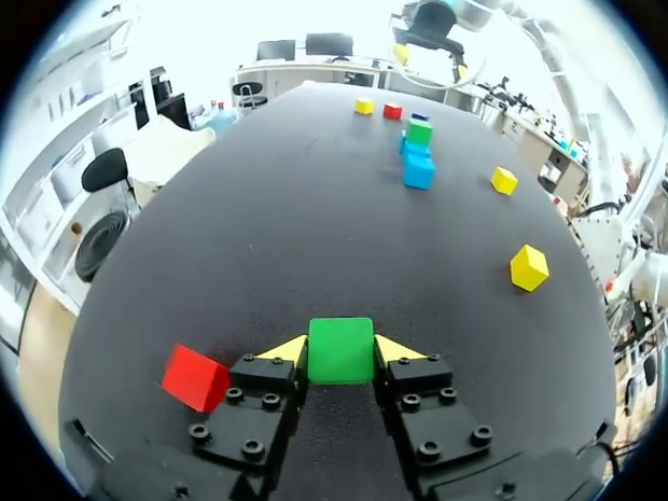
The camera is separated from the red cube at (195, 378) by 0.091 meters.
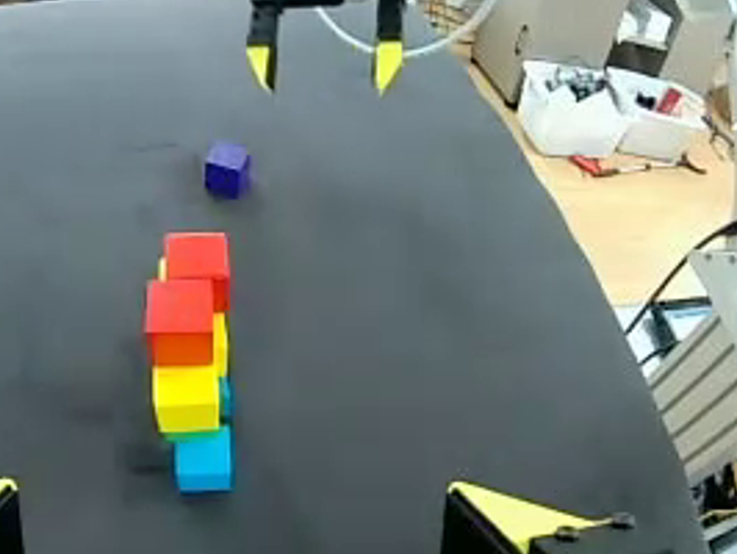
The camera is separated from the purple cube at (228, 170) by 0.456 meters.
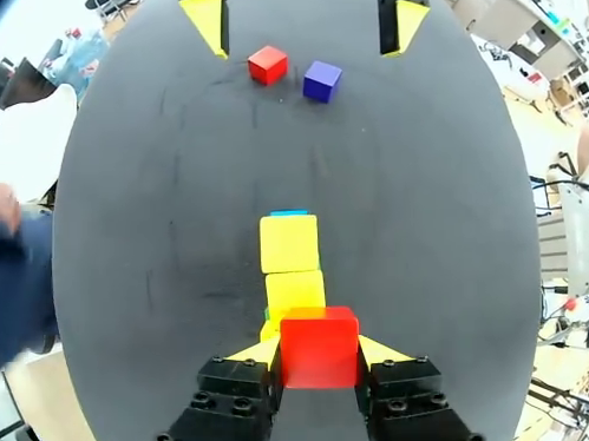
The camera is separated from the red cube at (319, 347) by 0.089 meters.
